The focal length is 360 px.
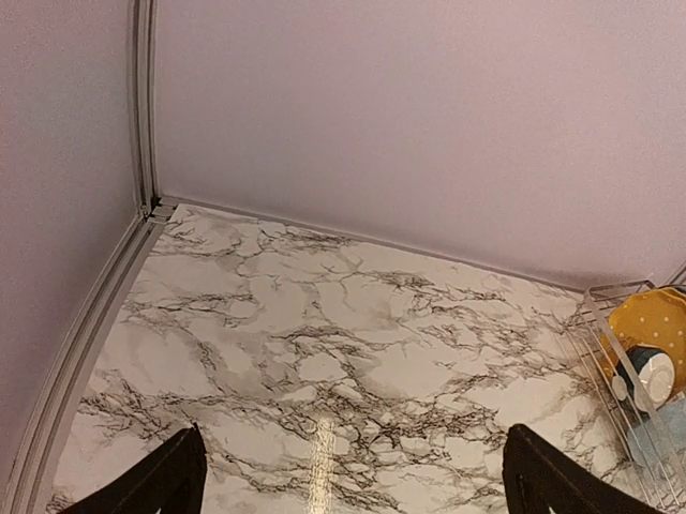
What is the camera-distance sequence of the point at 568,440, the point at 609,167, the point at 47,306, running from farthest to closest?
the point at 609,167
the point at 568,440
the point at 47,306

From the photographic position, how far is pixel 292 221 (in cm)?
60.6

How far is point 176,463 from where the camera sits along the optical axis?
0.076 metres

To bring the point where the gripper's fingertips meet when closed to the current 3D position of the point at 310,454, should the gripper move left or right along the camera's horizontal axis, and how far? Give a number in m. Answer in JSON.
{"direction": "left", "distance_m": 0.043}

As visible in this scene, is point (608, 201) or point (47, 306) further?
point (608, 201)

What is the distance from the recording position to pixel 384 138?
19.47 inches

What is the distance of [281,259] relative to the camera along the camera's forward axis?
0.524 metres

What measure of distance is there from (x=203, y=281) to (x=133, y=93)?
0.963ft

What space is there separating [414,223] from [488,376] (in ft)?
0.906

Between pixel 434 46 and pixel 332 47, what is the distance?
0.424 ft

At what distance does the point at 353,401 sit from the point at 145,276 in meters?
0.316

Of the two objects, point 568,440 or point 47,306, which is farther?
point 568,440

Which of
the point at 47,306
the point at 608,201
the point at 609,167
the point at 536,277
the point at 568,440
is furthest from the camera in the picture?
the point at 536,277

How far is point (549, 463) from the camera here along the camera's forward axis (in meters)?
0.068

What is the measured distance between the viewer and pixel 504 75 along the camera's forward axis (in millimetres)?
410

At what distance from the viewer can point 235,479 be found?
0.305 m

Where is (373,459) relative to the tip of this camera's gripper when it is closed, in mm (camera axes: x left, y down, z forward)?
(-25, 161, 263)

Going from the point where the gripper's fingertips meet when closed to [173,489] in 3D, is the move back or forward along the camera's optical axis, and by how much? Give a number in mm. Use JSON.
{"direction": "back", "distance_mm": 20}

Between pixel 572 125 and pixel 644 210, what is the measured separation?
10.95 inches

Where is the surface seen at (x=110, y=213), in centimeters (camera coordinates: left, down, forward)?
(35.9, -7.6, 46.0)

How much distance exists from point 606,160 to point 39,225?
792mm

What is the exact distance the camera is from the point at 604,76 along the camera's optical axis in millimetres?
383

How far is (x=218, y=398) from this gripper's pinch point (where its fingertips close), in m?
0.317

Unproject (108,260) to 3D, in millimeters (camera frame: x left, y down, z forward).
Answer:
(354, -5, 451)

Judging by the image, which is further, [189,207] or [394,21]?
[189,207]

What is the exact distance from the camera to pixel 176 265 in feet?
1.525

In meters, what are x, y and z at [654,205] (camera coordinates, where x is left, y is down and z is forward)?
(-0.596, -0.115, 0.528)
